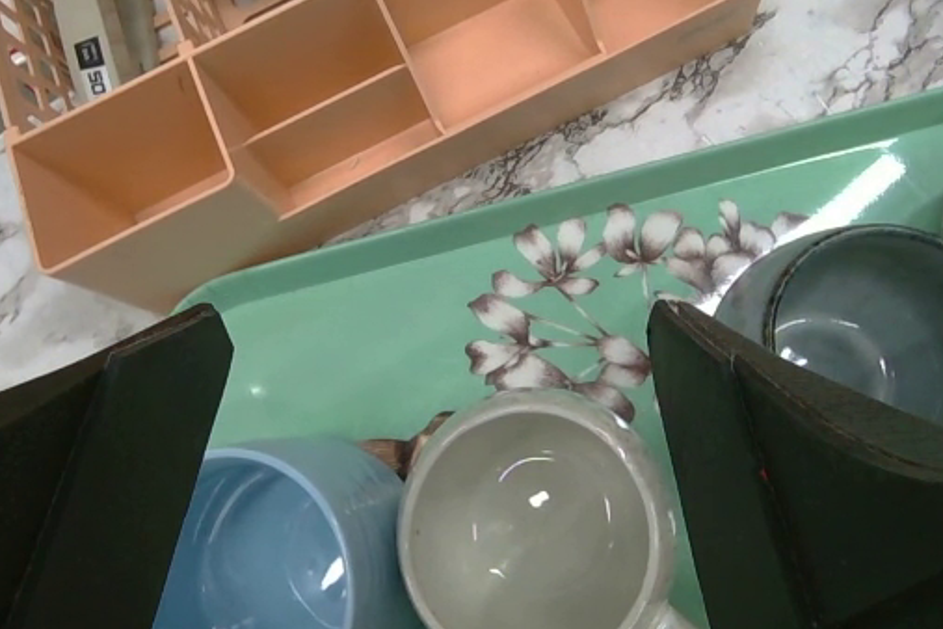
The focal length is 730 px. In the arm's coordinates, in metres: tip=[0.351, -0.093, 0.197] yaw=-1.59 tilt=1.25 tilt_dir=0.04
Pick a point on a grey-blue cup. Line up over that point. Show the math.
Grey-blue cup: pixel (285, 577)
Going straight down, the gripper lands at: (497, 393)
Error right in the picture ≈ -0.101 m
Error up in the picture ≈ -0.062 m
Picture right, in the arm's axes = (cos(yaw), sin(yaw)) = (cos(-1.59), sin(-1.59)) = (-0.019, -1.000)
Picture up, in the arm's axes = (-sin(yaw), cos(yaw)) = (1.000, -0.019)
Move = error right · picture right + error up · picture up = -0.101 · (-0.019, -1.000) + (-0.062) · (1.000, -0.019) = (-0.060, 0.102) m
Target = tip + move = (0.351, -0.093) + (-0.060, 0.102) = (0.291, 0.009) m
Distance to move = √((-0.060)² + 0.102²) = 0.118 m
Lined up before the move (within 0.02 m)? 0.118 ≥ 0.02, so no
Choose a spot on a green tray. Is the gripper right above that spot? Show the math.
Green tray: pixel (350, 332)
Going straight down, the gripper lands at: (497, 393)
Error right in the picture ≈ -0.077 m
Error up in the picture ≈ 0.042 m
Picture right, in the arm's axes = (cos(yaw), sin(yaw)) = (cos(-1.59), sin(-1.59)) = (-0.019, -1.000)
Picture up, in the arm's axes = (-sin(yaw), cos(yaw)) = (1.000, -0.019)
Move = error right · picture right + error up · picture up = -0.077 · (-0.019, -1.000) + 0.042 · (1.000, -0.019) = (0.043, 0.076) m
Target = tip + move = (0.351, -0.093) + (0.043, 0.076) = (0.394, -0.017) m
Distance to move = √(0.043² + 0.076²) = 0.087 m
Lined up (within 0.02 m)? 0.087 ≥ 0.02, so no
